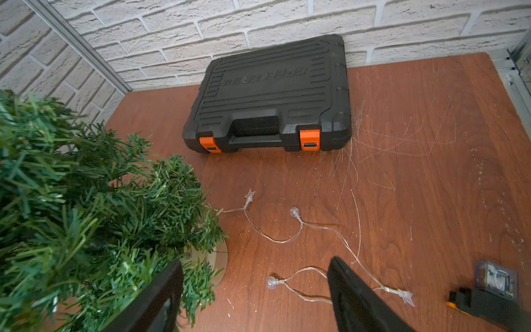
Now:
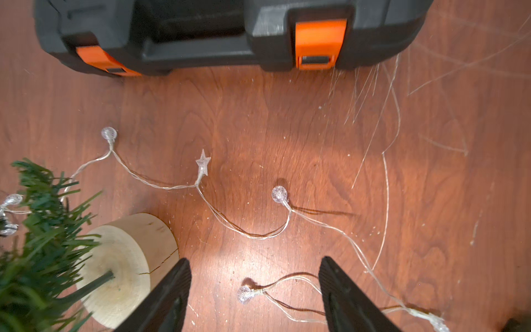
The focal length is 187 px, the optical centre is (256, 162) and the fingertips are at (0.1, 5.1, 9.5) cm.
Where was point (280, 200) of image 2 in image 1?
[295, 215]
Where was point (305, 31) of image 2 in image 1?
[304, 133]
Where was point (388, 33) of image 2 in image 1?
[336, 133]
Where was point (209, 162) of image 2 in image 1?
[253, 195]
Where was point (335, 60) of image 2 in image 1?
[318, 145]
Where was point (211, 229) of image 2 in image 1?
[250, 238]
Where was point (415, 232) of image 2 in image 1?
[377, 234]
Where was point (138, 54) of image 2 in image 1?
[228, 140]
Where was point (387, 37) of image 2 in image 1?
[337, 135]
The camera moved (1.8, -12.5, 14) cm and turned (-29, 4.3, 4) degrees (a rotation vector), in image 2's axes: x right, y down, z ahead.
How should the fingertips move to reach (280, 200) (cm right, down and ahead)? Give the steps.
Match in image 1: (295, 215)
Lens distortion: small
Corrected for the turn = (295, 215) rotated by (29, -4.3, -4) degrees = (280, 116)
Disparity in y = 116 - 200 = -84 px
Pixels from centre = 116 - 162 = -46 px
Depth = (focal length * move down - pixels from centre * move ahead) / disparity = (187 * (-12.5) - (-46) * 14) / (-84) = (-2337.5 - (-644)) / (-84) = -1693.5 / (-84) = 20.2 cm
Right of the camera ~ 2.6 cm
Down from the camera ~ 3.8 cm
From the fingertips = (right, down, depth) - fingertips = (2.6, 3.8, 20.2) - (0.1, 5.1, 9.5) = (2.5, -1.3, 10.7) cm
Would closing now pinch that exact spot? no
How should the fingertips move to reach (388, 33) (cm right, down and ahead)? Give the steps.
Match in image 1: (336, 133)
Lens distortion: small
Corrected for the turn = (336, 133) rotated by (29, -4.3, -4) degrees = (331, 13)
Disparity in x = 331 - 388 = -57 px
Pixels from centre = 331 - 256 = 75 px
Depth = (focal length * move right - pixels from centre * move ahead) / disparity = (187 * 1.8 - 75 * 14) / (-57) = (336.6 - 1050) / (-57) = -713.4 / (-57) = 12.5 cm
Right of the camera ~ 8.9 cm
Down from the camera ~ -8.1 cm
From the fingertips = (right, down, depth) - fingertips = (8.9, -8.1, 12.5) - (0.1, 5.1, 9.5) = (8.8, -13.2, 3.0) cm
Would closing now pinch that exact spot? no
